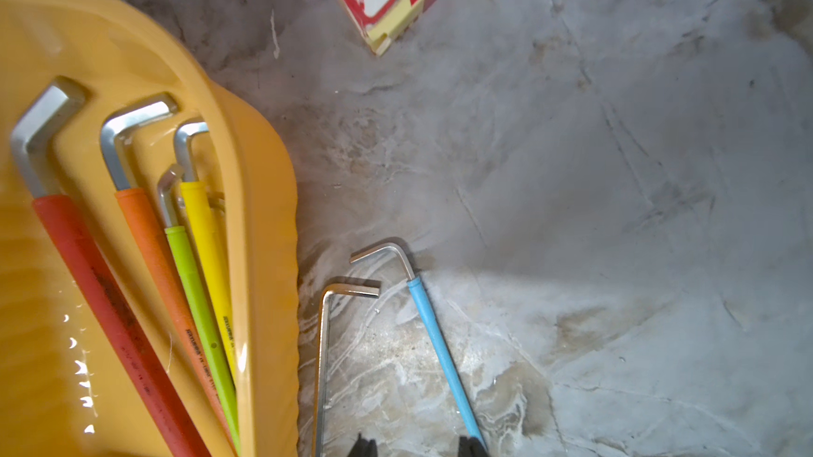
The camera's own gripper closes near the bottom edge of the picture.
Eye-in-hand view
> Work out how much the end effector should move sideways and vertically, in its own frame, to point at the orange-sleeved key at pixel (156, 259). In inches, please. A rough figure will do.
In gripper coordinates, pointing the fingers straight at the orange-sleeved key at pixel (156, 259) calls for a shift of 5 inches left and 1 inch up.
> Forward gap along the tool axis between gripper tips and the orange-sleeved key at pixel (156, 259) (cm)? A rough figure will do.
The orange-sleeved key at pixel (156, 259): 8 centimetres.
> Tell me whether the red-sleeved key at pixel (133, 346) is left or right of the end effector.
Left.
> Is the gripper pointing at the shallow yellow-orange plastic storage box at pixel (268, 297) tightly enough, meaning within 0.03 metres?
No.
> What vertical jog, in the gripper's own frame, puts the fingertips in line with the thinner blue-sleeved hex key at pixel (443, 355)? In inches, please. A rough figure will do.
In the end effector's frame, the vertical correction needed to align with the thinner blue-sleeved hex key at pixel (443, 355) is 1 inch down.
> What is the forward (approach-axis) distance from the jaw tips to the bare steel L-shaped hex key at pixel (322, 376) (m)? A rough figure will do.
0.07 metres or so.
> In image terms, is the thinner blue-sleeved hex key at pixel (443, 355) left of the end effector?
No.
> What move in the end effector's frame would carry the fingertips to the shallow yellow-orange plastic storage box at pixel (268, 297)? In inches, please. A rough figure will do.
You'd move 2 inches left, 1 inch up and 2 inches forward.
